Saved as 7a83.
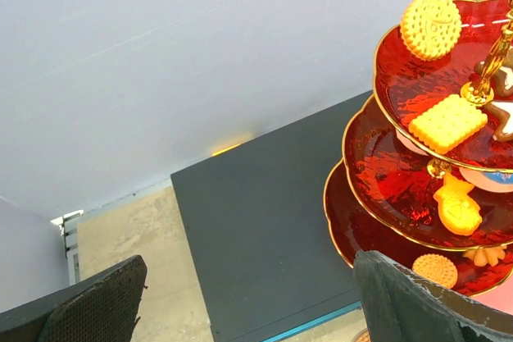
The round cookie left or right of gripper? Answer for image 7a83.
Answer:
right
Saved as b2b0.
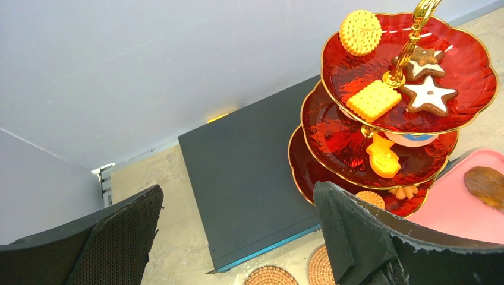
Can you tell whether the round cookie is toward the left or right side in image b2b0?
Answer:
right
